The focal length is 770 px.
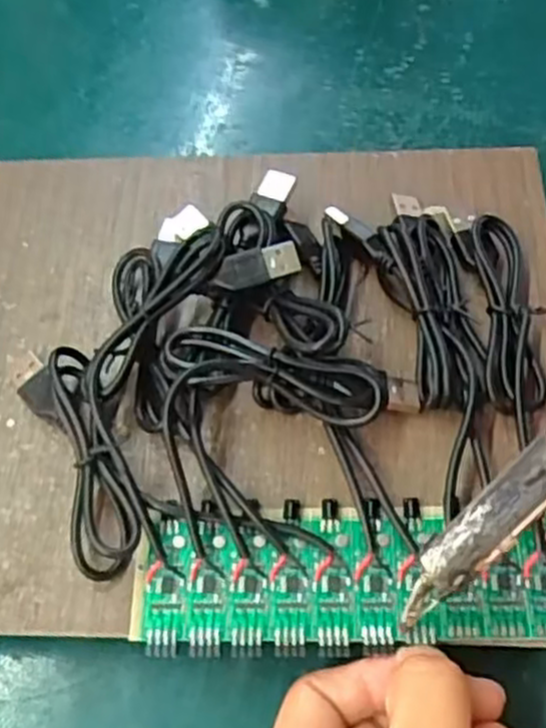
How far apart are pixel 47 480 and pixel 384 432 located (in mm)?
120

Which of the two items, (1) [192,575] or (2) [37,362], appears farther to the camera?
(2) [37,362]

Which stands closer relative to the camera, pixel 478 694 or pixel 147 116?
pixel 478 694

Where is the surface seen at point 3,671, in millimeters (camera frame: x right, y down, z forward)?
(-95, 108, 278)

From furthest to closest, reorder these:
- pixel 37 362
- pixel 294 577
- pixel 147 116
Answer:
pixel 147 116, pixel 37 362, pixel 294 577

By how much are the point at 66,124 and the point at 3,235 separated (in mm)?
97

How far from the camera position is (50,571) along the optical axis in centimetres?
26.2

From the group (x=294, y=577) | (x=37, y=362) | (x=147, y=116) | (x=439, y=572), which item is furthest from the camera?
(x=147, y=116)

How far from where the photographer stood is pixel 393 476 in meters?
0.269

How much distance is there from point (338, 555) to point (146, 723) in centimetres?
8.8

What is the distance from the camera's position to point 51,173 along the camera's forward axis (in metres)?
0.343

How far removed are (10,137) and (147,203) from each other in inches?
4.50

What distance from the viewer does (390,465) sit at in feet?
0.885

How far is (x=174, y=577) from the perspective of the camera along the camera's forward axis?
0.842ft

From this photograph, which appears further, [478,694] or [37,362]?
[37,362]

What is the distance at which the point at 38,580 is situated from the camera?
0.261 meters

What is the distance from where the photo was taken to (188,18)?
432mm

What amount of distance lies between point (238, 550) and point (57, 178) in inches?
7.37

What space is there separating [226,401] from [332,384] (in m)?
0.041

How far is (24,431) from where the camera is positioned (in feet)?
0.935

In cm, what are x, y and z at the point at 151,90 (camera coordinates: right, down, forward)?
(-6.4, -14.5, 40.2)

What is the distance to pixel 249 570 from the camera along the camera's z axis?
0.256 m

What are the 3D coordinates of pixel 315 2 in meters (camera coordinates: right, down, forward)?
(0.024, -0.206, 0.431)
